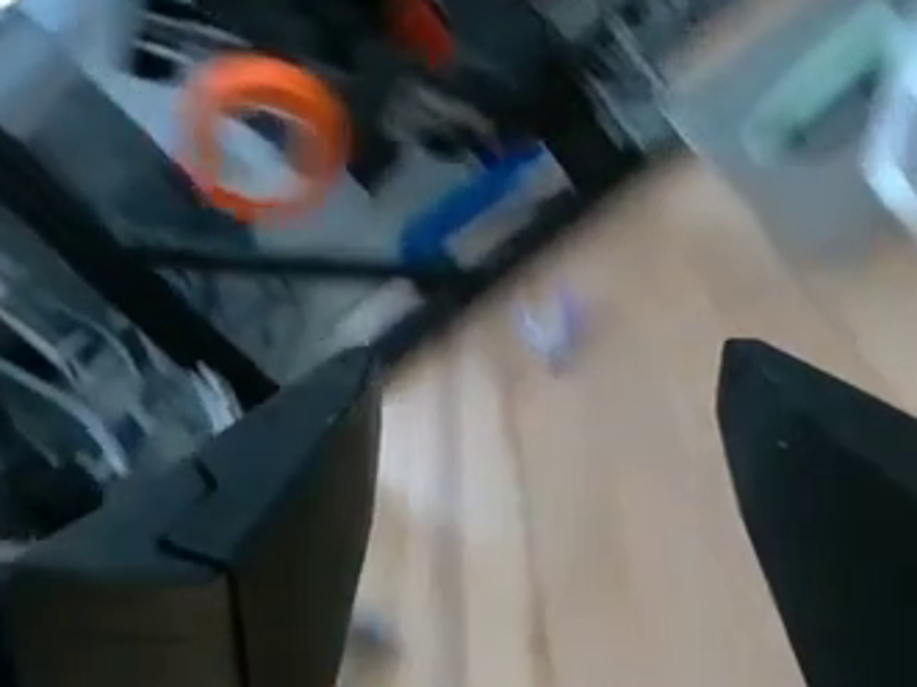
the orange tape roll near x=245, y=81 physical width	6.4 centimetres.
the orange tape roll near x=245, y=81 camera depth	35.2 centimetres.
